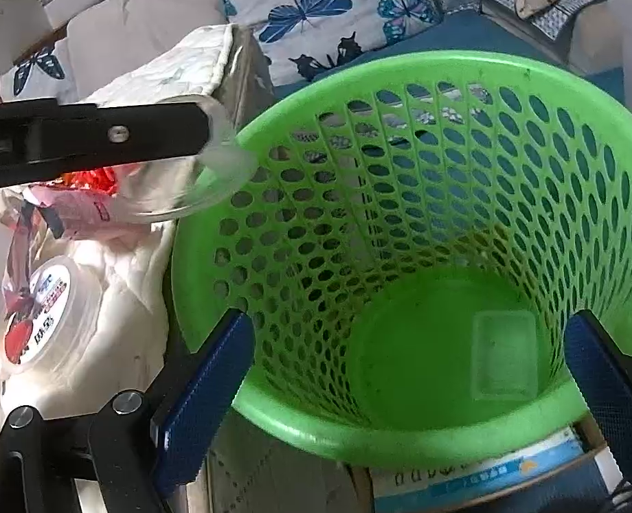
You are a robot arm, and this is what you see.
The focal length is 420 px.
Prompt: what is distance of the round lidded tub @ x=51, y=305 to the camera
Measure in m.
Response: 0.220 meters

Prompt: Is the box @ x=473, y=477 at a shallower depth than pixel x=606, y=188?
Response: No

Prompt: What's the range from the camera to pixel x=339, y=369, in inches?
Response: 14.2 inches

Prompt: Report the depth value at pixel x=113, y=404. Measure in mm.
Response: 79 millimeters

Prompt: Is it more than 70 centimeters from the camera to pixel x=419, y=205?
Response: No

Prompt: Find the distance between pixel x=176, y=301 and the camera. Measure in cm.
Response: 20.4 centimeters

